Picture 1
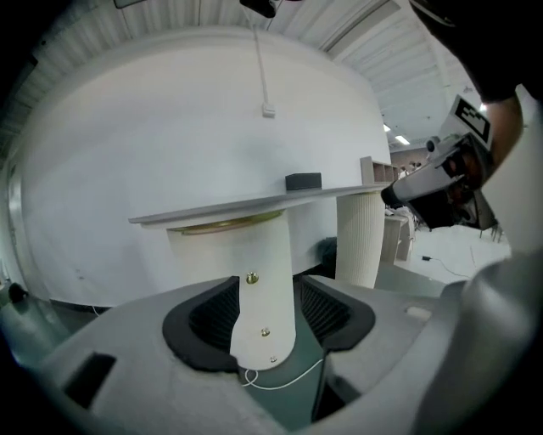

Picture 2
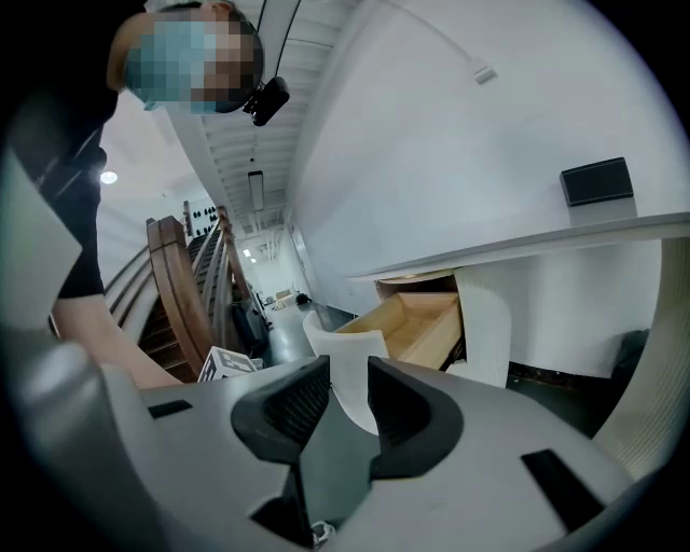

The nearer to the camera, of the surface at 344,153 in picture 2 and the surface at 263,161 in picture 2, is the surface at 344,153 in picture 2.
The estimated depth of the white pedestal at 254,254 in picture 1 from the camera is 28.8 cm.
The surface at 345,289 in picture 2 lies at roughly 216.1 cm from the camera.
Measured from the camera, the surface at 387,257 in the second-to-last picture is 94.8 cm away.
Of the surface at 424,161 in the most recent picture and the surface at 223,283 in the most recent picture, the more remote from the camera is the surface at 223,283 in the most recent picture.
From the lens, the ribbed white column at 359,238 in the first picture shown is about 62.4 cm away.
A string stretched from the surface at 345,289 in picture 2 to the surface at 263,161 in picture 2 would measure 239.4 cm.
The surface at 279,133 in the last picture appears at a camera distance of 166.8 cm.
